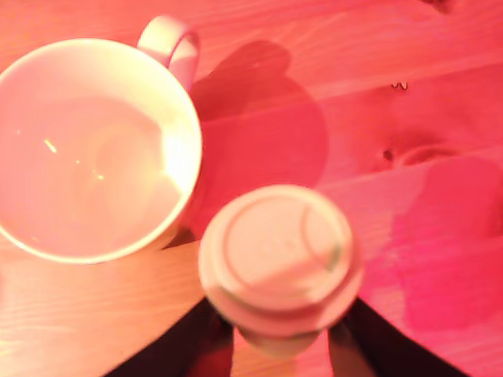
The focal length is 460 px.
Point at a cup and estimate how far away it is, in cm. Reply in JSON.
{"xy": [85, 137], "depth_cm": 22.1}
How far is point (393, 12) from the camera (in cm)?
25.5
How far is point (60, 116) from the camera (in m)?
0.194
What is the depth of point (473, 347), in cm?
23.0
